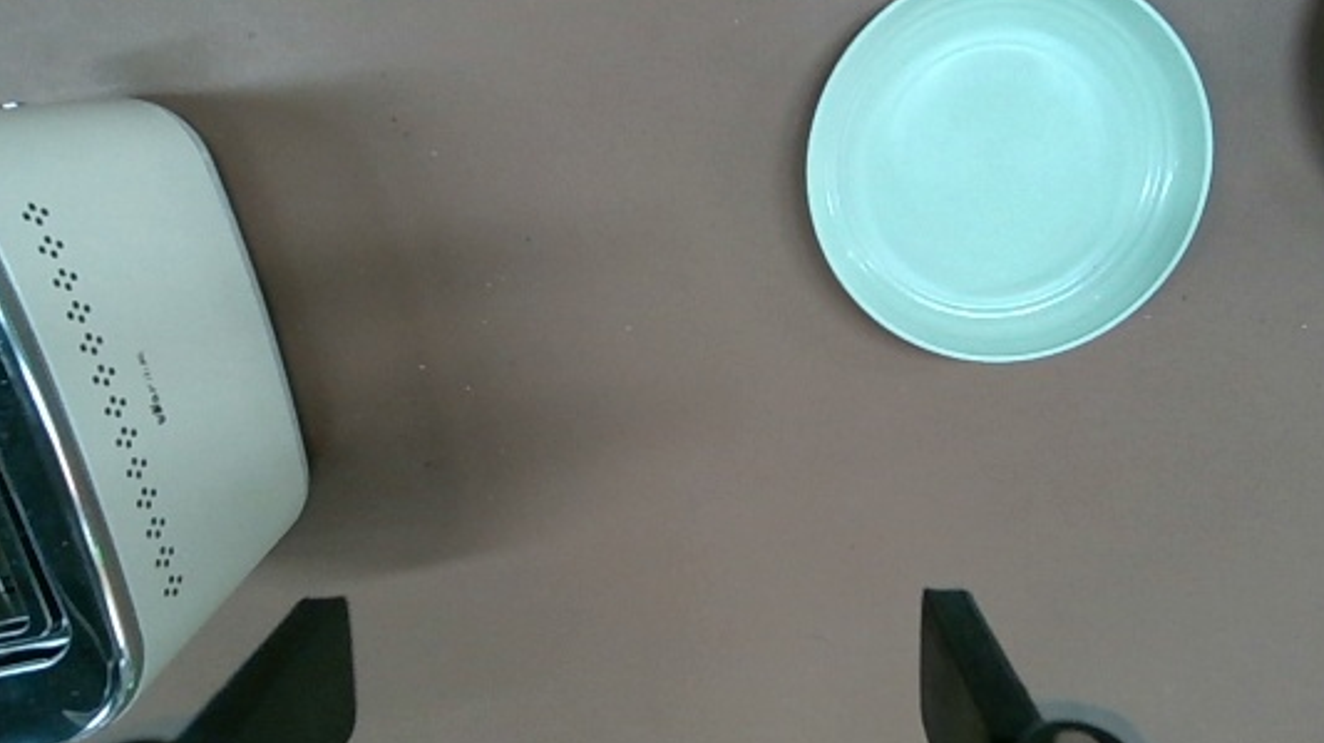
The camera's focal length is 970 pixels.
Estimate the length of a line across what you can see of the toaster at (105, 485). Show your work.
Real span ≈ 26.5 cm
Edge pixels: (105, 103), (105, 724)
Span in pixels = 724 - 103 = 621 px
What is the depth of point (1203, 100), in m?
0.466
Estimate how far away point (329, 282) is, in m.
0.515
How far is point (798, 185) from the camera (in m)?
0.499
